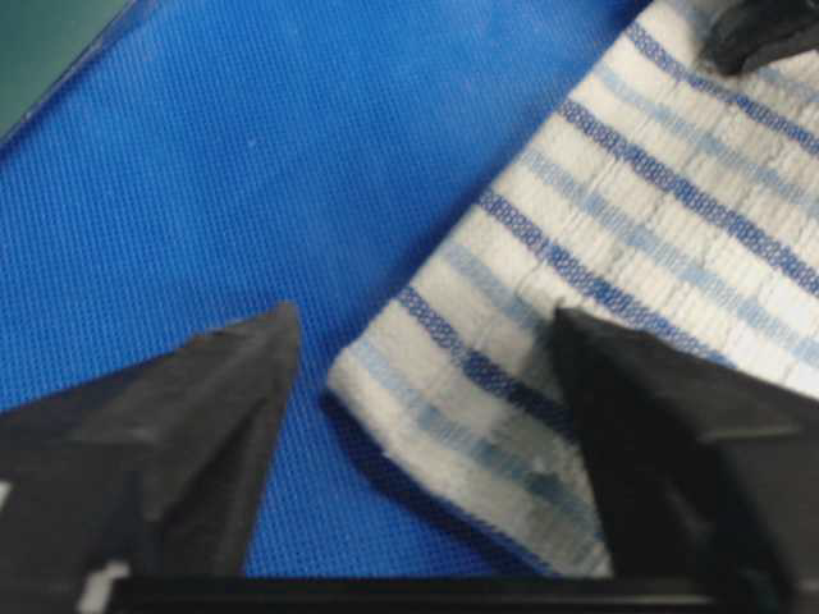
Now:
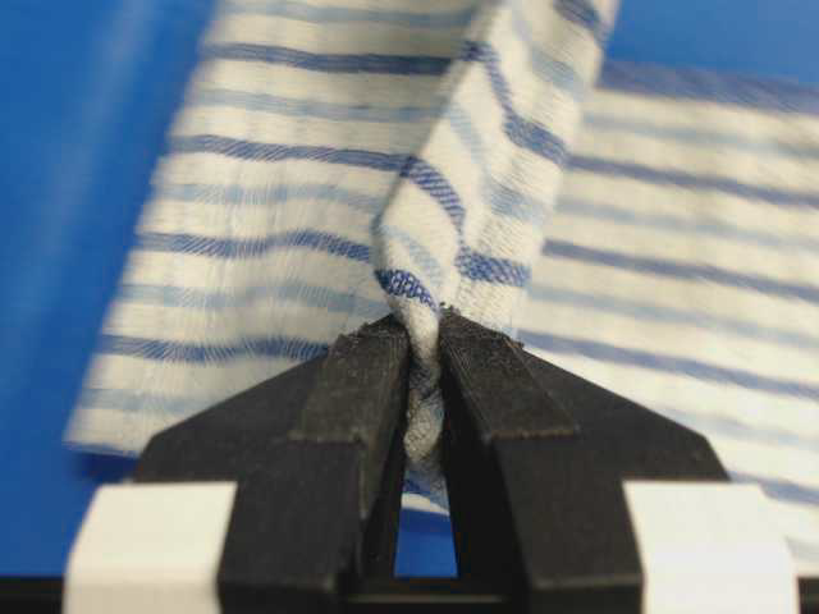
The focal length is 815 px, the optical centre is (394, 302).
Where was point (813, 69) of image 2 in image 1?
out of view
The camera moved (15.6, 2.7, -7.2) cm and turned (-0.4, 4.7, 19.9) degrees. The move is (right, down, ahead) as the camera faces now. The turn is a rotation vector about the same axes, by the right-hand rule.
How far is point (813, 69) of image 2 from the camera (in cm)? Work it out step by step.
Match in image 1: out of view, so can't triangulate
Depth ≈ 23.4 cm
